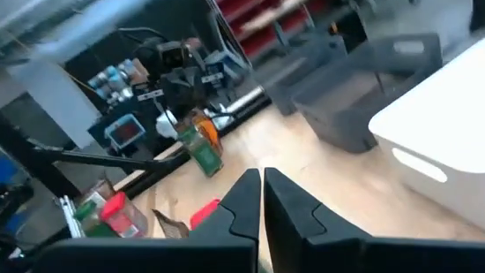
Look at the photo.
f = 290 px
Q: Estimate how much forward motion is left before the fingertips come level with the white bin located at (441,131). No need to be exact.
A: 218 millimetres
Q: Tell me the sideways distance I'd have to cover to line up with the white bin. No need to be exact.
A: 237 millimetres to the right
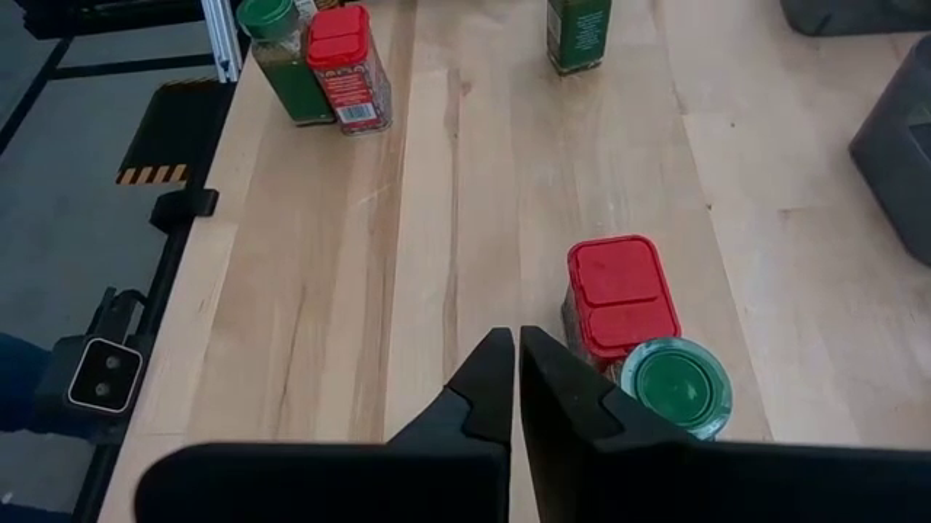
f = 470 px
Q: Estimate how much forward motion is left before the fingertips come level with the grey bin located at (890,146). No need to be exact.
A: 227 millimetres
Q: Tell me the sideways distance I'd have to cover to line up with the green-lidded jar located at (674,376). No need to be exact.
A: 75 millimetres to the right
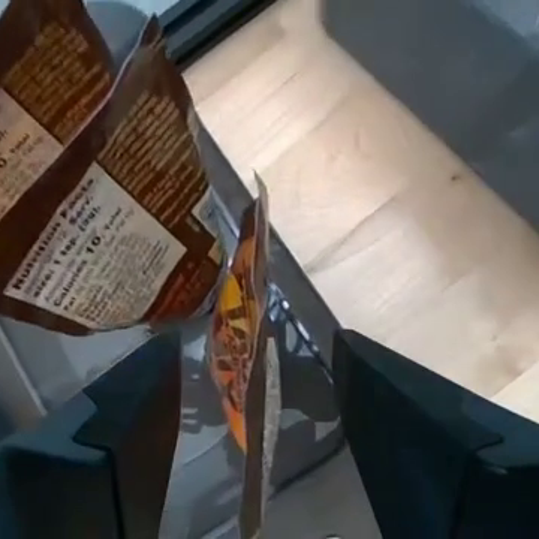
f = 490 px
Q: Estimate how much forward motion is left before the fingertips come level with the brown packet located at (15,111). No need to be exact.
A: 31 millimetres
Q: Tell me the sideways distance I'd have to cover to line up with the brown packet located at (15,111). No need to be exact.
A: 59 millimetres to the left
